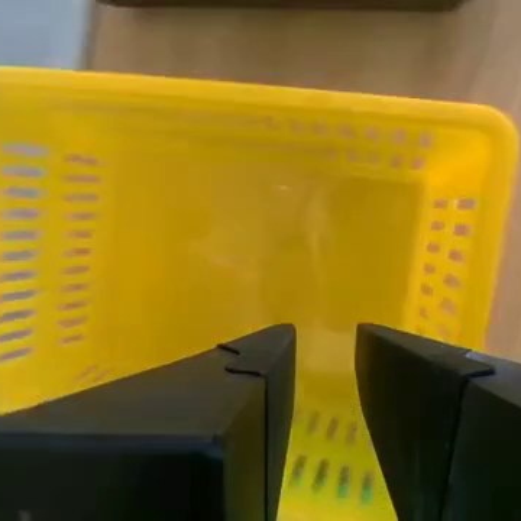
**Is the yellow basket seen at (225,217) left or right of the robot hand?**
left

**tcp to the yellow basket seen at (225,217) along the approach axis, how far
Answer in cm.**
11.1

**Where does the yellow basket seen at (225,217) lie vertically with respect to the gripper's line of approach, according to the wrist camera, in cm? Use signs: + is down.**
-0.2

